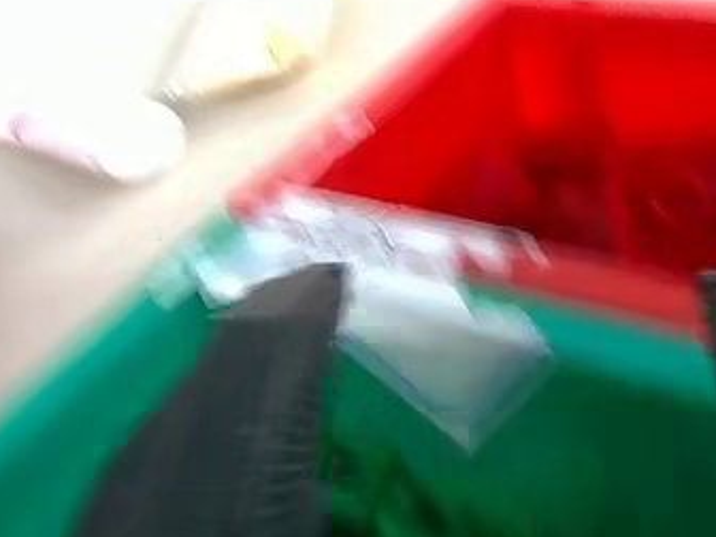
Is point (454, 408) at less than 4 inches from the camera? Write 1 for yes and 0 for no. 0
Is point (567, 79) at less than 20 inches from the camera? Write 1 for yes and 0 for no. 1
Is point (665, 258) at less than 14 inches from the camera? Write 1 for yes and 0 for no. 1
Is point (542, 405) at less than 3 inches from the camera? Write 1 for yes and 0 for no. 0
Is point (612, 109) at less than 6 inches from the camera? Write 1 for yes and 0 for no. 0
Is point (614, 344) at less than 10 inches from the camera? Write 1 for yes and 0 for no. 1
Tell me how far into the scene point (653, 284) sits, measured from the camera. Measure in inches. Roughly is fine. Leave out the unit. 6
